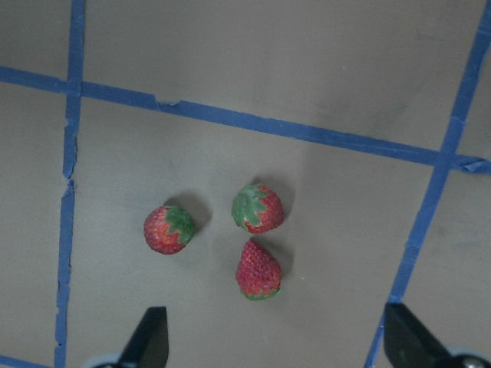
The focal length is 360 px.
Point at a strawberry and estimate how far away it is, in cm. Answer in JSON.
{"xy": [169, 229], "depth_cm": 22.4}
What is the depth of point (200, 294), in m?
0.267
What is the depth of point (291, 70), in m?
0.219
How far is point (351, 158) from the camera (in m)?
0.230
